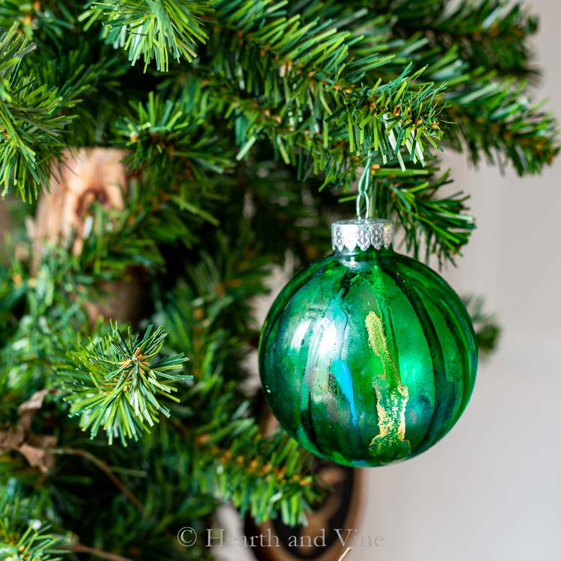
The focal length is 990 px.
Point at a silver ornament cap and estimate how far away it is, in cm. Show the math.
Location: (361, 234)
Opposite edges: (331, 236), (393, 233)
Apparent span = √((393 − 331)² + (236 − 233)²) = 62 px
True span ≈ 1.9 cm
Distance = focal length × true span / apparent span = 990 × 1.9 / 62 = 30.3 cm
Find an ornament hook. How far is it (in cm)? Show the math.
Location: (364, 190)
Opposite edges: (361, 219), (368, 150)
Apparent span = √((368 − 361)² + (219 − 150)²) = 69 px
True span ≈ 2.3 cm
Distance = focal length × true span / apparent span = 990 × 2.3 / 69 = 33.0 cm
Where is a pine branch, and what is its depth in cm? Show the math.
Location: (122, 382)
Opposite edges: (71, 414), (182, 354)
Apparent span = √((182 − 71)² + (414 − 354)²) = 126 px
True span ≈ 3.7 cm
Distance = focal length × true span / apparent span = 990 × 3.7 / 126 = 29.1 cm
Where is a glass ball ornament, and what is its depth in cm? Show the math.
Location: (366, 351)
Opposite edges: (364, 221), (369, 464)
Apparent span = √((369 − 364)² + (464 − 221)²) = 243 px
True span ≈ 7.3 cm
Distance = focal length × true span / apparent span = 990 × 7.3 / 243 = 29.7 cm
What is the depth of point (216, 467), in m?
0.382
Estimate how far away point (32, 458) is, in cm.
36.0
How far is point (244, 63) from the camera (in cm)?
32.3
